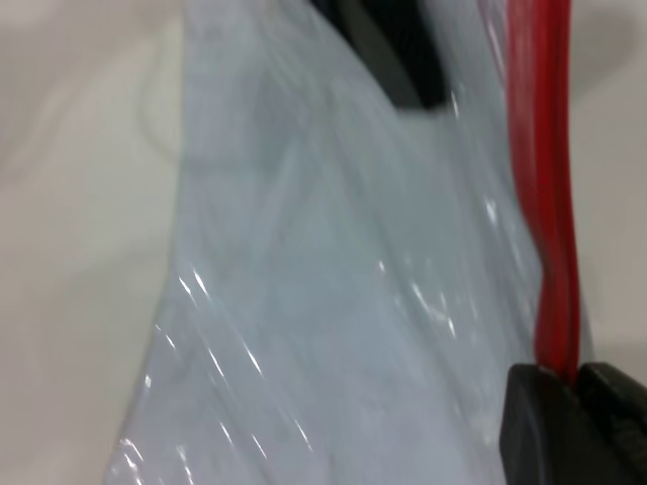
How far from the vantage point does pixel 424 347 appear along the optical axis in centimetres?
25.4

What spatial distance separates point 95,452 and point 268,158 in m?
0.16

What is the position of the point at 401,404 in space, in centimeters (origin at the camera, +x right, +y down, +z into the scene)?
(3.4, 6.4, 25.2)

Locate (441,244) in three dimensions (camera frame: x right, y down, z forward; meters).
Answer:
(0.052, -0.002, 0.260)

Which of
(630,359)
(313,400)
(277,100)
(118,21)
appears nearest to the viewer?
(630,359)

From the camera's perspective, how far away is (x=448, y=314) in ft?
0.83

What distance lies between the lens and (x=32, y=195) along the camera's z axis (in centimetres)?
33.4

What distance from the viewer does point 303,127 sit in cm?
29.1

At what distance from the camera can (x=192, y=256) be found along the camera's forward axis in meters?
0.30

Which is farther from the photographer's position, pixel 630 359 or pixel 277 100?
pixel 277 100

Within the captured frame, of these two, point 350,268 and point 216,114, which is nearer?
point 350,268

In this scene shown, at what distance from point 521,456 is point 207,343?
18.8 cm

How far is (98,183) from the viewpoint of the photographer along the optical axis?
32.3cm

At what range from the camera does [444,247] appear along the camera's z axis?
26.0 centimetres

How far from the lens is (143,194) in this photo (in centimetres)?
31.3

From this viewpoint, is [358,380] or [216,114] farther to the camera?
[216,114]

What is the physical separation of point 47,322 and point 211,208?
10.4cm

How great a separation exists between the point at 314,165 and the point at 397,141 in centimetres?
4.0

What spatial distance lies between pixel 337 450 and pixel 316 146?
136mm

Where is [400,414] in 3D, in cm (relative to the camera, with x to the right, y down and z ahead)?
(3.4, 6.8, 25.1)

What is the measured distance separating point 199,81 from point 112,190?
0.07 m

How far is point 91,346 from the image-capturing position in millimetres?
303

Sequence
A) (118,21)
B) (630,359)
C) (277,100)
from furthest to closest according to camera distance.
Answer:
(118,21) → (277,100) → (630,359)
